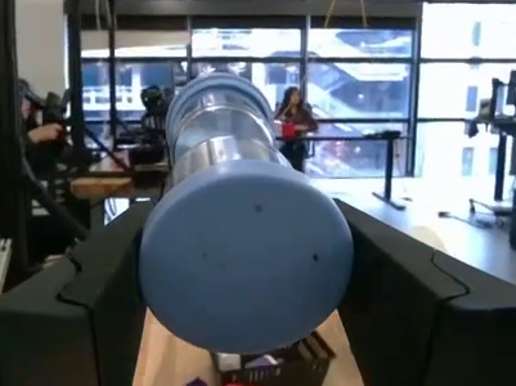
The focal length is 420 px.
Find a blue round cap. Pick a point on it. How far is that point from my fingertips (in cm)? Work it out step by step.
Where the fingertips would meet: pixel (245, 222), depth ≈ 10.9 cm
Blue round cap: pixel (246, 257), depth ≈ 8.3 cm
Ahead = object depth - fingertip depth = 8.3 - 10.9 = -2.6 cm
Right of the fingertips ≈ -0.2 cm
Down from the fingertips ≈ 0.3 cm
Straight-line distance = √(ahead² + right² + down²) = √((-2.6)² + (-0.2)² + 0.3²) = 2.6 cm
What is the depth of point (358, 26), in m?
4.42
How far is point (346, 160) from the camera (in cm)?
451.8
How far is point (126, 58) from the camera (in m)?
4.39
